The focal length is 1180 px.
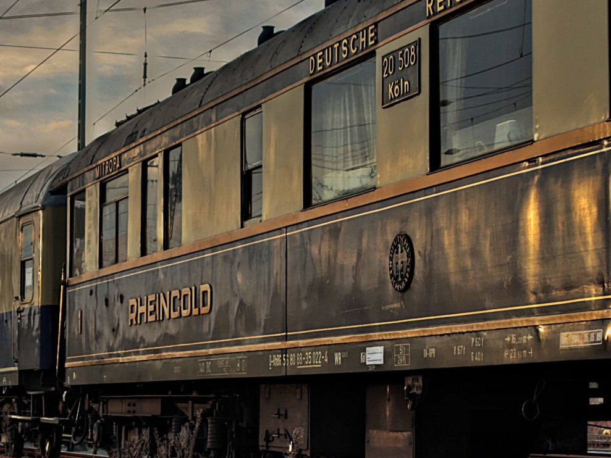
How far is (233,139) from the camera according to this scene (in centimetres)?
1076

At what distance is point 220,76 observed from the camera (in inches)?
455

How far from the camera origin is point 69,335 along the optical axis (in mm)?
14580

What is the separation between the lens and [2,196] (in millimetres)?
18368

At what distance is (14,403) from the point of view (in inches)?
673

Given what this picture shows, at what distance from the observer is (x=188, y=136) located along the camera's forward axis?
1165cm

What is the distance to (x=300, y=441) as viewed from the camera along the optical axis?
31.6 ft

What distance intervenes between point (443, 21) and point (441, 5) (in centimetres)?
11

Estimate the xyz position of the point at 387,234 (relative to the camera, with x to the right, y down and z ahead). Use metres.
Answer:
(0.57, 0.04, 8.27)

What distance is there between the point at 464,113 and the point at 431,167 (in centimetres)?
43

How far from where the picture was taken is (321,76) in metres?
9.35

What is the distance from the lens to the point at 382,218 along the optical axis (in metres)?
8.33

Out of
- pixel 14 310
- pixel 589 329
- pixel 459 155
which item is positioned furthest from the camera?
pixel 14 310

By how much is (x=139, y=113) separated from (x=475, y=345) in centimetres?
782

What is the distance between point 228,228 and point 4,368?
23.5 feet

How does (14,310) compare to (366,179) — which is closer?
(366,179)

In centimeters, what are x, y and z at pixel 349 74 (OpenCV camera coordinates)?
(34, -119, 907)

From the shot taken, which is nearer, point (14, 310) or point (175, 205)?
point (175, 205)

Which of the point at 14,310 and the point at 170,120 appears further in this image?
the point at 14,310

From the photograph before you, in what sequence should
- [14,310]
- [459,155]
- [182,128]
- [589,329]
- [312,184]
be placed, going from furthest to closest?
[14,310] > [182,128] > [312,184] > [459,155] > [589,329]

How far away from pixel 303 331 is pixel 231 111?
8.21 feet

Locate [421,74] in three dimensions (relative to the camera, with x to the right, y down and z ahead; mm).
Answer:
(783, -1046, 7999)

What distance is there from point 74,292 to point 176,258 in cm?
320
